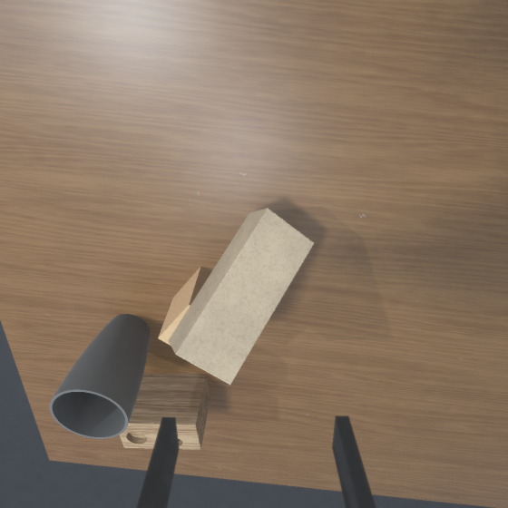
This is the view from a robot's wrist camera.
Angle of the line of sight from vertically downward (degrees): 32 degrees
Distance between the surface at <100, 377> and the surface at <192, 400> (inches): 4 inches
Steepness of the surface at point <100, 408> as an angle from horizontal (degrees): 87 degrees
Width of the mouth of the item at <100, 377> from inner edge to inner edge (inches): 2 inches
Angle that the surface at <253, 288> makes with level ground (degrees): 38 degrees
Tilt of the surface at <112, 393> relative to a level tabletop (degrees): 90 degrees
